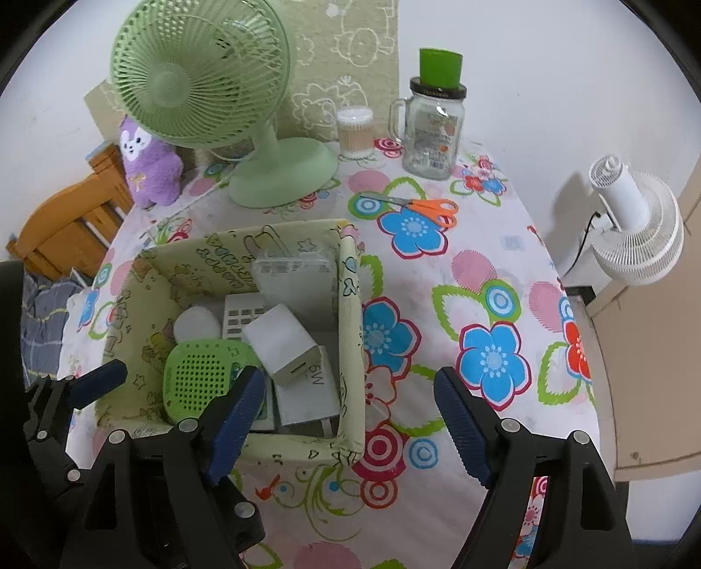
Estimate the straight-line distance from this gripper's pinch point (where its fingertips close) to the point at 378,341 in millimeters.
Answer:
113

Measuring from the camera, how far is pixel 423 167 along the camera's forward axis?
0.331m

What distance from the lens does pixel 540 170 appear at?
45.0cm

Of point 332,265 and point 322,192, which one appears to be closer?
point 332,265

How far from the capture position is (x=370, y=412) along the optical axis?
208 millimetres

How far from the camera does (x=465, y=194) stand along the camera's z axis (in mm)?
329

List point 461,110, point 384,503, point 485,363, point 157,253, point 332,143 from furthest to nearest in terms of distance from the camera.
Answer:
1. point 332,143
2. point 461,110
3. point 485,363
4. point 157,253
5. point 384,503

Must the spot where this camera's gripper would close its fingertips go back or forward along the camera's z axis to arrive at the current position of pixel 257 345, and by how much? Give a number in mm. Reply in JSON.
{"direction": "forward", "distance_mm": 50}

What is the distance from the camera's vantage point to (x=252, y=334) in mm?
184

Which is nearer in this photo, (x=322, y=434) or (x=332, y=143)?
(x=322, y=434)

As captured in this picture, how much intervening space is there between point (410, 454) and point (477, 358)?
0.340ft

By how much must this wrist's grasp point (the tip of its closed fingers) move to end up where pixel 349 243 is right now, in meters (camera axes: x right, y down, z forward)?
(0.000, -0.073, 0.043)

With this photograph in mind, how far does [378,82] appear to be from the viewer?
33.2 centimetres

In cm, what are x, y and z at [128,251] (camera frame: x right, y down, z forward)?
(-37.5, -8.2, 34.1)

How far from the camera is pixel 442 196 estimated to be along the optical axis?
12.96 inches

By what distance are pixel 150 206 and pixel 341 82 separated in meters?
0.412

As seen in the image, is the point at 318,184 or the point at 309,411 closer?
the point at 309,411

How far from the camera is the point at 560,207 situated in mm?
535

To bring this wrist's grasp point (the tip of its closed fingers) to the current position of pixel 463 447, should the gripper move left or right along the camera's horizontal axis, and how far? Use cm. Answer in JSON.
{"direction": "right", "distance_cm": 3.9}

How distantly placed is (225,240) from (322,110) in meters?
0.339

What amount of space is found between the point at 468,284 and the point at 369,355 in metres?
0.126

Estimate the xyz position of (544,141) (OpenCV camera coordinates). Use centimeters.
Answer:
(41.4, -33.6, 38.2)

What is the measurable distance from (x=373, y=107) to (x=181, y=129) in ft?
1.037

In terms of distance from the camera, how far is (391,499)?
17.0 centimetres

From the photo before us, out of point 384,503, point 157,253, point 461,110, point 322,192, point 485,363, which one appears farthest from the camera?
point 322,192

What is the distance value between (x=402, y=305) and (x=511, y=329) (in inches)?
4.51

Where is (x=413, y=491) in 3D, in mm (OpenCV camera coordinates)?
(52, 154, 172)
